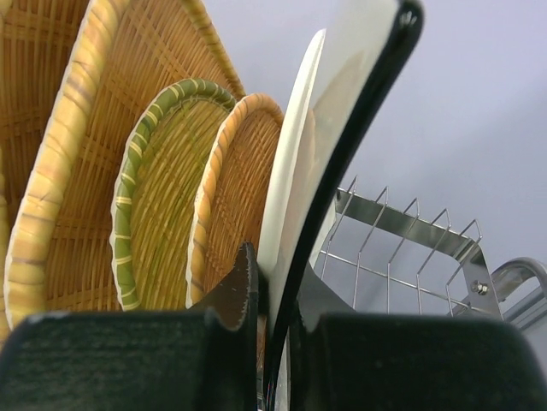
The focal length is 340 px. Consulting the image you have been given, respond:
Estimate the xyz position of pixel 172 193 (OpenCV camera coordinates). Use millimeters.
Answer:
(-59, -8, 187)

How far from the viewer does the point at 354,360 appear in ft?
0.109

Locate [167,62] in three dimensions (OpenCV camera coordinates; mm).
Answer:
(-58, -79, 178)

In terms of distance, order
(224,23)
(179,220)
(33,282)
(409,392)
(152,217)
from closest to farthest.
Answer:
1. (409,392)
2. (33,282)
3. (152,217)
4. (179,220)
5. (224,23)

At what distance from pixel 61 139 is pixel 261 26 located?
281 mm

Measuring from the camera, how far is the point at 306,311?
76 mm

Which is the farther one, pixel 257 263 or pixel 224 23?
pixel 224 23

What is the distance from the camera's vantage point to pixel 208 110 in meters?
0.209

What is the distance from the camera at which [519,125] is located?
36.1cm

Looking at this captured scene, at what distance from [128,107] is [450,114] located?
33.9 centimetres

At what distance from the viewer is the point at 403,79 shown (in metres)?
0.348

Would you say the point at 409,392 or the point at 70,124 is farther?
the point at 70,124

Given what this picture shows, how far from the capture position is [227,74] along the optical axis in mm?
241

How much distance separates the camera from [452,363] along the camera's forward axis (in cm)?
3.1

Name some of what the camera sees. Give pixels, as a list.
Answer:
- wicker plates (231, 180)

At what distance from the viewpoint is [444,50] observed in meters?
0.327

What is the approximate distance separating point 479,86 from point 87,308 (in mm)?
391
